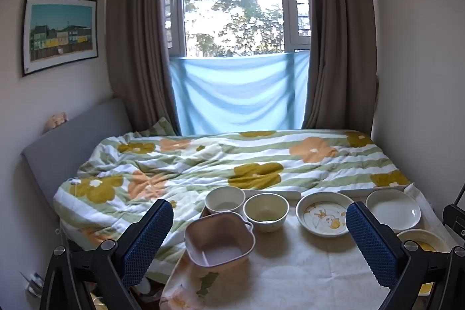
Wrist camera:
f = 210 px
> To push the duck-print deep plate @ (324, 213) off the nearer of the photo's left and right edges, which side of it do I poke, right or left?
left
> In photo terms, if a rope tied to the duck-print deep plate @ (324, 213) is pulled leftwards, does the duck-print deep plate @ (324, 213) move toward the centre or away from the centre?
toward the centre
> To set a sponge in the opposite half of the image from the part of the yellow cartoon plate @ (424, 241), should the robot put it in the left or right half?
left
